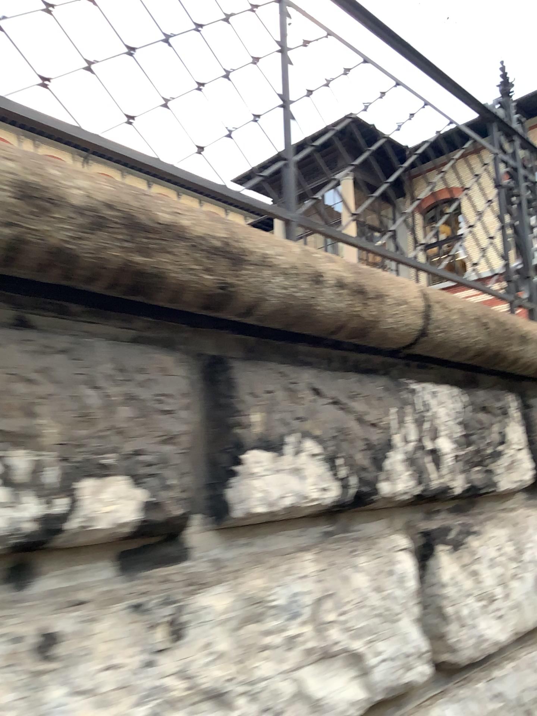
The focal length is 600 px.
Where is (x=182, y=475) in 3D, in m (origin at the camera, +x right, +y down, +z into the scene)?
(-0.16, 0.23, 1.11)

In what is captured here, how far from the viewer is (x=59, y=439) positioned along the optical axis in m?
0.93

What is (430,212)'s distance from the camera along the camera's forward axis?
2188mm

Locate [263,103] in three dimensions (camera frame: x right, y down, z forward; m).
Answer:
(-0.01, -0.66, 1.60)

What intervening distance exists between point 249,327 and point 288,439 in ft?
0.90

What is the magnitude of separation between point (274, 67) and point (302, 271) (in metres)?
0.77

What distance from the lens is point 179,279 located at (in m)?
1.04

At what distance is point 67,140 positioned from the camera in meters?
1.15

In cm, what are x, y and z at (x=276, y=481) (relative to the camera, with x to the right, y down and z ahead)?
(2, 27, 125)

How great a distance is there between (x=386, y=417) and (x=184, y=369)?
2.09 feet

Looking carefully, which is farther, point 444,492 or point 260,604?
point 444,492

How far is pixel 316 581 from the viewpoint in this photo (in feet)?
4.15

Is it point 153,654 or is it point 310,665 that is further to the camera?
point 310,665

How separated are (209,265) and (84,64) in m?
0.51

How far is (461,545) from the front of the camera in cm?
175

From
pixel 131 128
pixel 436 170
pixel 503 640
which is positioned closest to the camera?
pixel 131 128

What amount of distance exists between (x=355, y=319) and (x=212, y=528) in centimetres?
57

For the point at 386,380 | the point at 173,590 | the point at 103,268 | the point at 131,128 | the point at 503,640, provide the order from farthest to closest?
the point at 503,640
the point at 386,380
the point at 131,128
the point at 173,590
the point at 103,268

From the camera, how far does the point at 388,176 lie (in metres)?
2.01

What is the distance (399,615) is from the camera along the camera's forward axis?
1451mm

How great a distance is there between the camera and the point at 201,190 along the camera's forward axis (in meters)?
1.35

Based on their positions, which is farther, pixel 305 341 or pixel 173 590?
pixel 305 341

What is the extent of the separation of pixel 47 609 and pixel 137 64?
109 cm
